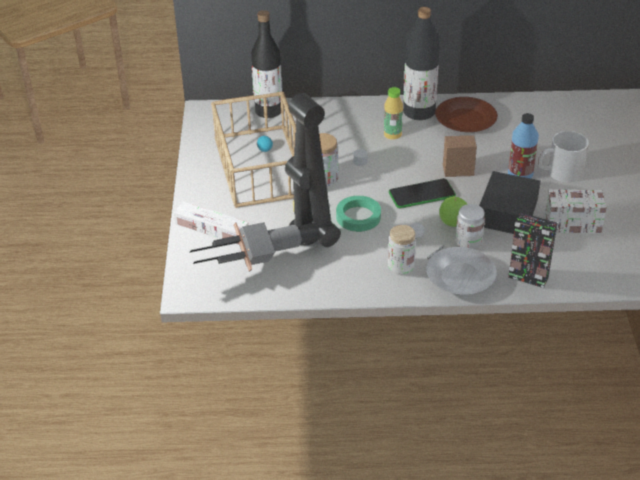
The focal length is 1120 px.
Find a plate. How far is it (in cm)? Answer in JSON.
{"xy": [466, 114], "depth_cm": 302.2}
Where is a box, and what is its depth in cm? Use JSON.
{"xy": [206, 221], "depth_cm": 264.9}
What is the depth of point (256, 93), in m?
2.992
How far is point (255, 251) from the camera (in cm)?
250.5
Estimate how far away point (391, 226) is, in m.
2.686
